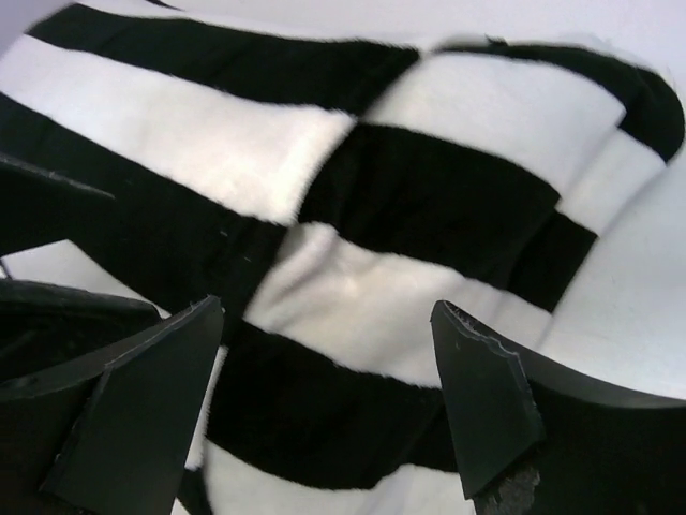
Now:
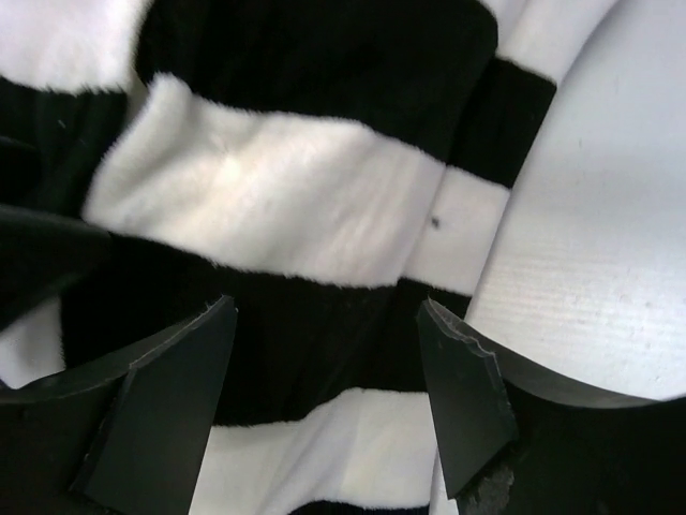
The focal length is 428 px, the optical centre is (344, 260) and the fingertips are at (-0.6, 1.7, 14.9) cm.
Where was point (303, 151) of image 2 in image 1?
[408, 286]
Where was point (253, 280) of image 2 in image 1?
[361, 378]
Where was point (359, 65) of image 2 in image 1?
[458, 226]
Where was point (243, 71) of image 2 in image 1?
[374, 222]
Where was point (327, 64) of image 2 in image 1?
[435, 224]
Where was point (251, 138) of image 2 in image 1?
[370, 270]
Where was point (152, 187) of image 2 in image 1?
[295, 299]
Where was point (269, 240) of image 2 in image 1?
[377, 350]
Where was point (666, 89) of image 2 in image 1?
out of view
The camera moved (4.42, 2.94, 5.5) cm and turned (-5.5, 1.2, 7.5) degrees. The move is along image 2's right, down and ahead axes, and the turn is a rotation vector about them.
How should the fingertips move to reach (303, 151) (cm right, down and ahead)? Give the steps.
In image 1: (408, 286)
Lens distortion: small
Without the rotation = (408, 286) rotated by (5.5, -1.2, -7.5) degrees = (399, 237)
Parallax in x = 399 - 303 = 96 px
Pixels from centre = 399 - 344 = 55 px
Depth = (focal length * move right - pixels from centre * move ahead) / parallax = (428 * 4.42 - 55 * 5.5) / 96 = (1891.76 - 302.5) / 96 = 1589.26 / 96 = 16.6 cm
Right of the camera = (x - centre x) * depth / focal length = (303 - 344) * 16.6 / 428 = -1.6 cm
Down from the camera = (y - centre y) * depth / focal length = (151 - 260) * 16.6 / 428 = -4.2 cm
From the fingertips = (right, down, depth) - fingertips = (-1.6, -4.2, 16.6) - (-0.6, 1.7, 14.9) = (-1.0, -5.9, 1.7) cm
Between the fingers? no
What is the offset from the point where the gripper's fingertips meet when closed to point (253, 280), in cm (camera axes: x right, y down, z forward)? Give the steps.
In image 1: (361, 378)
Lens distortion: small
Without the rotation = (361, 378) rotated by (5.5, -1.2, -7.5) degrees = (364, 332)
Parallax in x = 364 - 253 = 111 px
Pixels from centre = 364 - 344 = 20 px
Depth = (focal length * move right - pixels from centre * move ahead) / parallax = (428 * 4.42 - 20 * 5.5) / 111 = (1891.76 - 110) / 111 = 1781.76 / 111 = 16.1 cm
Right of the camera = (x - centre x) * depth / focal length = (253 - 344) * 16.1 / 428 = -3.4 cm
Down from the camera = (y - centre y) * depth / focal length = (280 - 260) * 16.1 / 428 = 0.8 cm
From the fingertips = (right, down, depth) - fingertips = (-3.4, 0.8, 16.1) - (-0.6, 1.7, 14.9) = (-2.8, -0.9, 1.2) cm
Between the fingers? maybe
